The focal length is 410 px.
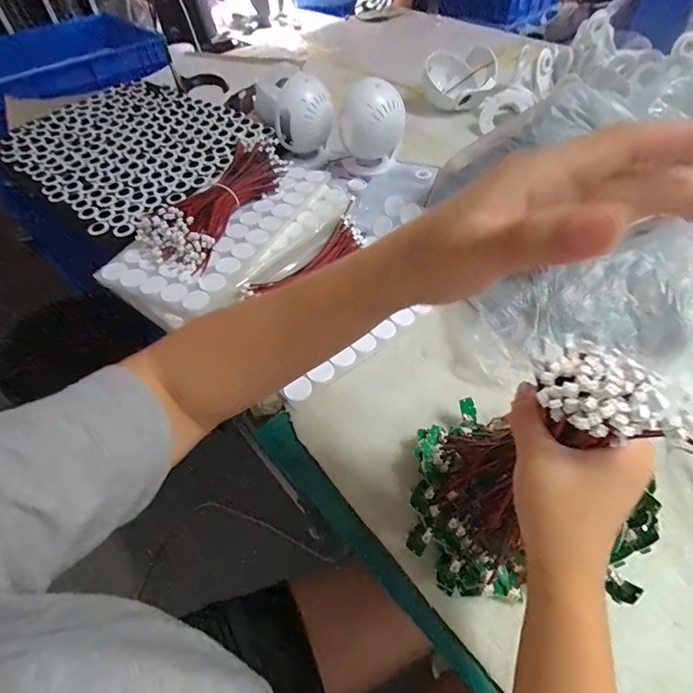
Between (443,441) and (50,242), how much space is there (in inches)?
22.44

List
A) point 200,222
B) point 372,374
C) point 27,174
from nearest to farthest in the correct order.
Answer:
point 372,374, point 200,222, point 27,174

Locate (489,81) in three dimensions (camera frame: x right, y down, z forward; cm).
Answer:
(27.9, -51.8, 79.2)

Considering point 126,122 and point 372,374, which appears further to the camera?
point 126,122

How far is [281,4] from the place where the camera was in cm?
124.7

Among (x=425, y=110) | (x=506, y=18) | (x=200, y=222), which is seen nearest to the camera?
(x=200, y=222)

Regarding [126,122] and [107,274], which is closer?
[107,274]

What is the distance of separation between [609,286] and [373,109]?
398 millimetres

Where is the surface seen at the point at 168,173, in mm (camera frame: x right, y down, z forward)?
(-289, -281, 658)

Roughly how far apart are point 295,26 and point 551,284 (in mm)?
1281

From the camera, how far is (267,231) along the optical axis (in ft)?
1.709

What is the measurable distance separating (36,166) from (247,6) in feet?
3.741

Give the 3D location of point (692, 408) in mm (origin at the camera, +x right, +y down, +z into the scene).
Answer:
(343, 62, 402)

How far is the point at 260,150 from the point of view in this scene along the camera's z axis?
22.17 inches

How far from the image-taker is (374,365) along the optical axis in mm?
448

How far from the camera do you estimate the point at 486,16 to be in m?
1.743

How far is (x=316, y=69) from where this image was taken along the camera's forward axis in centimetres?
105.6

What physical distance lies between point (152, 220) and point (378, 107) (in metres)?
0.367

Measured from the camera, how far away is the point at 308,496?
0.463 meters

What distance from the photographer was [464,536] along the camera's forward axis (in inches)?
12.61

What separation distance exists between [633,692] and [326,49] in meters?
1.306

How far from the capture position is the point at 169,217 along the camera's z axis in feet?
1.584
